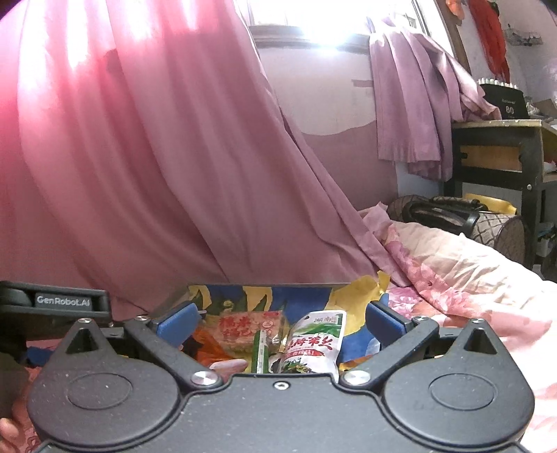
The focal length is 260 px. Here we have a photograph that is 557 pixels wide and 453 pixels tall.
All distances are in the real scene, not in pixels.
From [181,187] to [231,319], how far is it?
25.5cm

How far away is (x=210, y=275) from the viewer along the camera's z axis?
0.532m

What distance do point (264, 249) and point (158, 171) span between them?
275mm

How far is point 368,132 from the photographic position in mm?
633

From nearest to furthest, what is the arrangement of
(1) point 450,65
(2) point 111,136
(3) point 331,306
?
(3) point 331,306 < (2) point 111,136 < (1) point 450,65

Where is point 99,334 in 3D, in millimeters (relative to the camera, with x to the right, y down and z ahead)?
(-61, 31, 68)

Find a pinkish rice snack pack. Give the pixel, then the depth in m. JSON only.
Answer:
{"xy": [249, 331], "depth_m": 0.331}

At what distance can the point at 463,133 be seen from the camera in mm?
577

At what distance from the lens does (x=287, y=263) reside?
53.1 centimetres

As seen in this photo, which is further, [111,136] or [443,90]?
[443,90]

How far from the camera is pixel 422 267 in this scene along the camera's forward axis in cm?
36.5

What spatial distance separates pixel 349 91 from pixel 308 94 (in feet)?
0.393

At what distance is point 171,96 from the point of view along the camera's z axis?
412 mm

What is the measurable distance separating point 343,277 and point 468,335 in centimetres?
38.8

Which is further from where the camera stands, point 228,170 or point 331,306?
point 228,170

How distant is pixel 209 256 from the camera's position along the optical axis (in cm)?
53.5

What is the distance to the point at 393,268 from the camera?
0.413 m

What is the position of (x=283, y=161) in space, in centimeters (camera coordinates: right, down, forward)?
(0.3, -14.8, 46.9)
